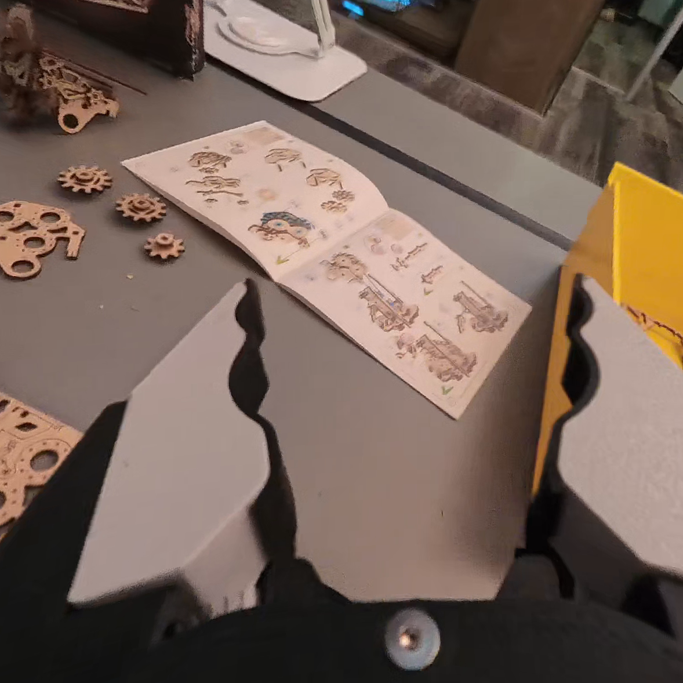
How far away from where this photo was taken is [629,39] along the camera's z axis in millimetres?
4282

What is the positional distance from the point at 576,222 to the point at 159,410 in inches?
19.65

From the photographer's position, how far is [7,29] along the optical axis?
336mm

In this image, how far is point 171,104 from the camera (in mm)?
430

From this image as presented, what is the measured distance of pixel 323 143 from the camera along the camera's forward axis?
449 millimetres

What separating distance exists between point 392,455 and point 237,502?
0.677 feet

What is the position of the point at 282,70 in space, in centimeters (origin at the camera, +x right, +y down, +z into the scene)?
(-6.1, -29.6, 50.9)

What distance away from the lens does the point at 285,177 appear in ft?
1.26

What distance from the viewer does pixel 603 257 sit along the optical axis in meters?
0.28

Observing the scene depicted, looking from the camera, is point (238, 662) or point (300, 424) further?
point (300, 424)

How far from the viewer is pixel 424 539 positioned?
0.25 metres

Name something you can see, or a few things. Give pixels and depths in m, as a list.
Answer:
- gears (140, 206): 0.329 m

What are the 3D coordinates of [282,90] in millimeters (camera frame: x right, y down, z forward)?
(-57, -259, 484)

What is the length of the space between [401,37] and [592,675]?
3.24m

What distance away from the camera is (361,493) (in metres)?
0.25

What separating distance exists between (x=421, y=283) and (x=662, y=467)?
298 millimetres
